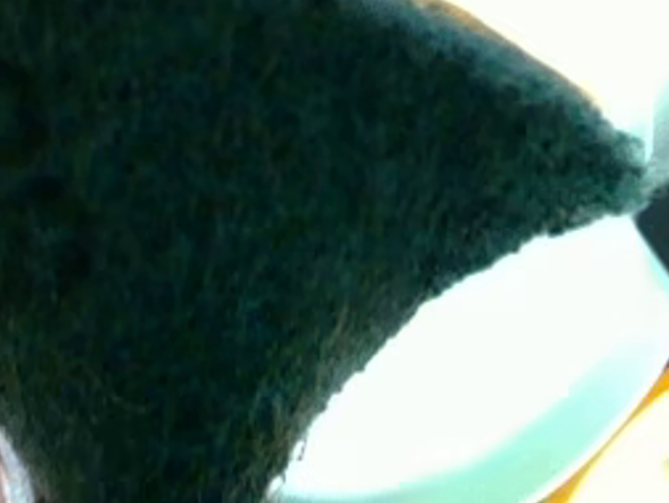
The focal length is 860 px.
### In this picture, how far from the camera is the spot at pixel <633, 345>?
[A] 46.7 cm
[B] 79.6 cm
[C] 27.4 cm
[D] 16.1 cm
[C] 27.4 cm

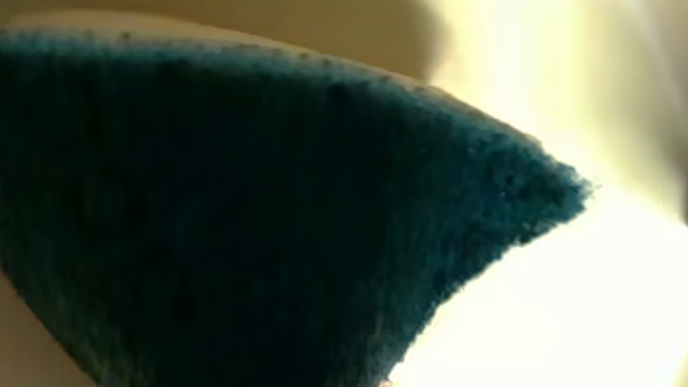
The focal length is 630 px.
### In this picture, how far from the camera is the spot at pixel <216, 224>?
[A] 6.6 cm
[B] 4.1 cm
[A] 6.6 cm

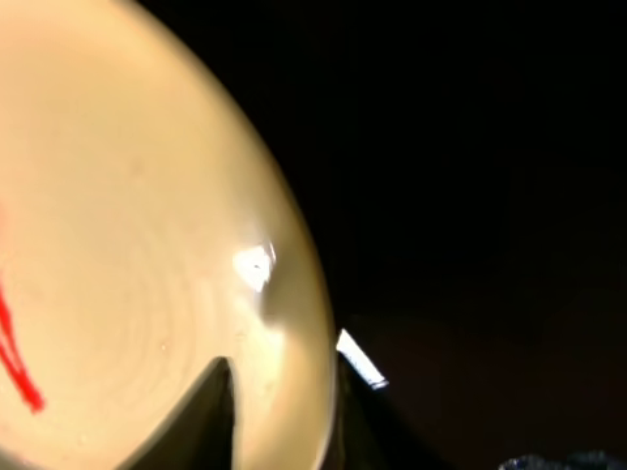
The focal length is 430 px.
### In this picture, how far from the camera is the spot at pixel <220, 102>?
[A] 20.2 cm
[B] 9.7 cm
[B] 9.7 cm

